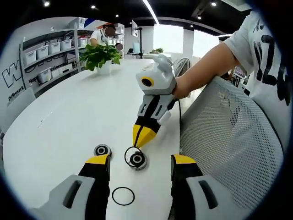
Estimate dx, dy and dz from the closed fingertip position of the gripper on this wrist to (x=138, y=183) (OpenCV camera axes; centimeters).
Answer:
(-1.5, 8.7, 4.1)

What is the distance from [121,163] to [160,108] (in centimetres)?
15.1

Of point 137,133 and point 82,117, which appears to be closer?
point 137,133

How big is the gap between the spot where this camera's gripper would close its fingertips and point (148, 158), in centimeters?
10.3

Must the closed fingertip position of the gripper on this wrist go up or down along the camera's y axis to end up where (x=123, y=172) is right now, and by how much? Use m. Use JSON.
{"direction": "down", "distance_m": 0.072}

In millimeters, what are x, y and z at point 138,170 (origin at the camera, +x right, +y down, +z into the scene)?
(-14, 126, 180)

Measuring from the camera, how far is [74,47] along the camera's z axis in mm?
1564

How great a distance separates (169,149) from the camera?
226mm

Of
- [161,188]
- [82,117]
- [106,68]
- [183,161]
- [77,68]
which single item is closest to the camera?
[183,161]

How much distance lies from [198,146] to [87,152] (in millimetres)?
283

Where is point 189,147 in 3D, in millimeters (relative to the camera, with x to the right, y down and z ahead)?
(124, 100, 234)

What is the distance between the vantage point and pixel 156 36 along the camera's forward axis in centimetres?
413.5

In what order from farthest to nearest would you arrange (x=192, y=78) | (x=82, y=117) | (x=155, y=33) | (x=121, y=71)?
(x=155, y=33), (x=121, y=71), (x=82, y=117), (x=192, y=78)

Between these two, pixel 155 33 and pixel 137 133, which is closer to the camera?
pixel 137 133

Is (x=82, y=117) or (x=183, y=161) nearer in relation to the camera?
(x=183, y=161)

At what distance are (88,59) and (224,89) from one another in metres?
0.87

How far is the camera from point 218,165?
0.13 m

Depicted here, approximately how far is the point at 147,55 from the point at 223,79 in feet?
10.64

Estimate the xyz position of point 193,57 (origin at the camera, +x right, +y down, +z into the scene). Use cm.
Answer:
(266.1, -294.1, 417.8)

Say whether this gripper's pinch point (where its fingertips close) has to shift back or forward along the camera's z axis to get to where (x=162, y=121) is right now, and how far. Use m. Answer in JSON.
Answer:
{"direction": "forward", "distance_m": 0.074}

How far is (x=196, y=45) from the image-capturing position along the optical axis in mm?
3790

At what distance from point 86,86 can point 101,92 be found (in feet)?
0.64

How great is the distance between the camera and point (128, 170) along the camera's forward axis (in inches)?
7.06

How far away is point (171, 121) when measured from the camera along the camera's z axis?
305 mm

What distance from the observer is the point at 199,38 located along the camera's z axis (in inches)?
137.65

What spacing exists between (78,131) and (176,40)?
5.72m

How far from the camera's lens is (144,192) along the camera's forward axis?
14.0cm
